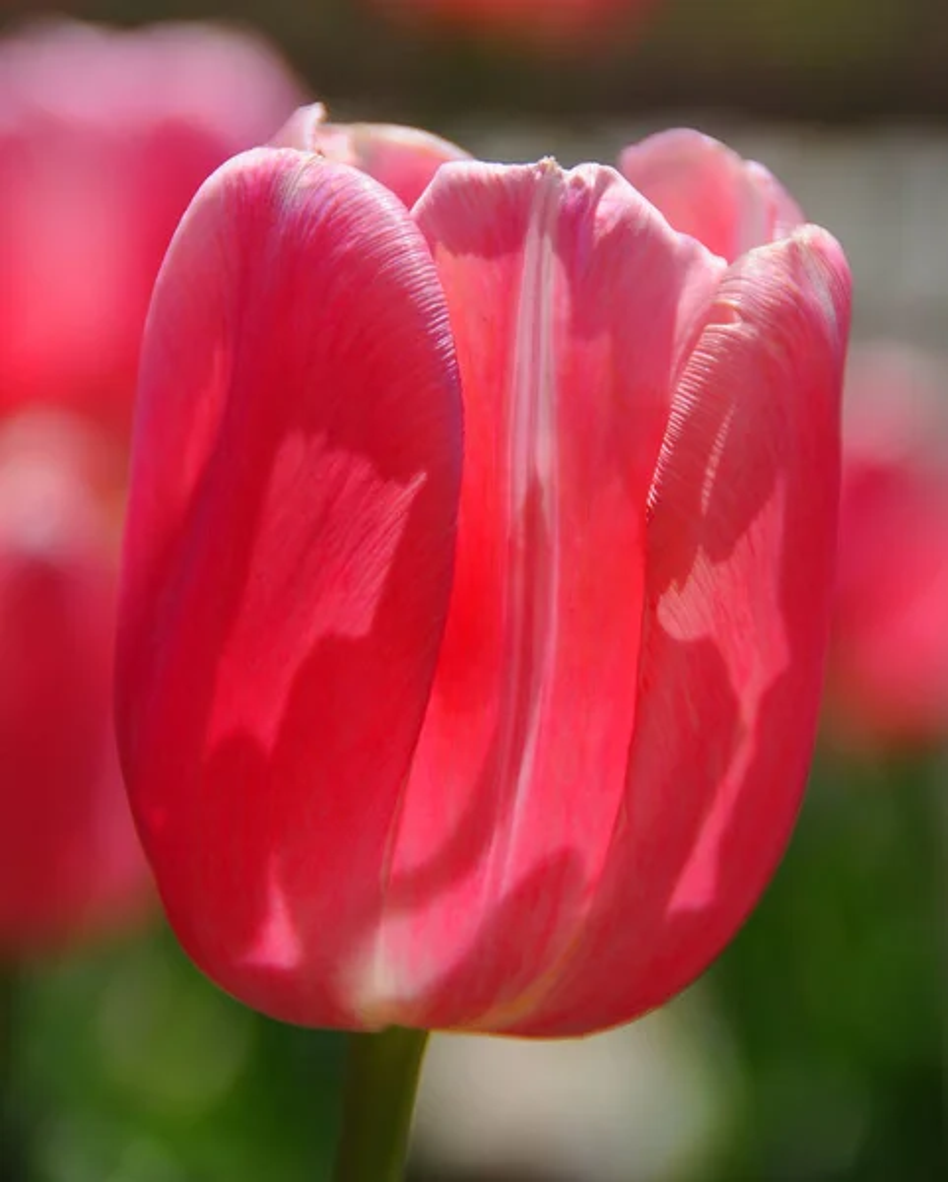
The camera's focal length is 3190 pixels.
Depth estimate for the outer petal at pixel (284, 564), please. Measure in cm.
It's 22.8 cm away.
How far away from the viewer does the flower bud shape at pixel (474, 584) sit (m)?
Roughly 0.238 m.
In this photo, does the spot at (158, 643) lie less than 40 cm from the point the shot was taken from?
yes
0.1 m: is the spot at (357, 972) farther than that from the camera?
yes
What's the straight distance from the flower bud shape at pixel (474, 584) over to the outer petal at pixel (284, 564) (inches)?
It's about 0.7 in.
